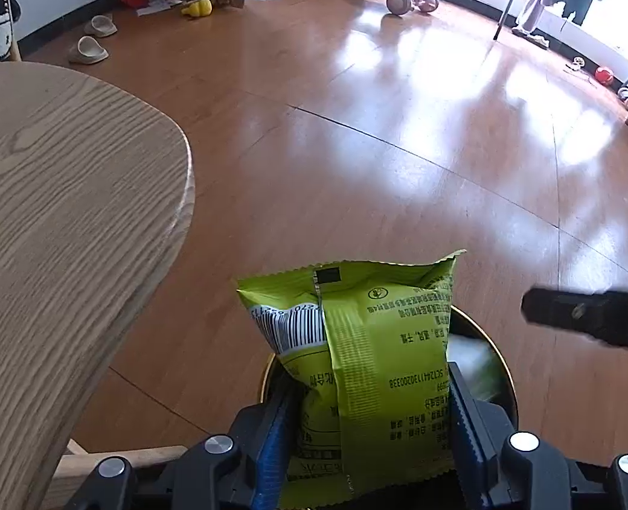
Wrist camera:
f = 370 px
**Question:** Given the green snack packet @ x=360, y=367 and point x=366, y=93, return the one farther from the camera.
A) point x=366, y=93
B) the green snack packet @ x=360, y=367
**Answer:** A

**Question:** camera distance: point x=219, y=257 less than point x=615, y=104?
A) No
B) Yes
**Answer:** B

**Question:** Work out which of point x=176, y=435 and point x=569, y=154 is closer to the camera.
A) point x=176, y=435
B) point x=569, y=154
**Answer:** A

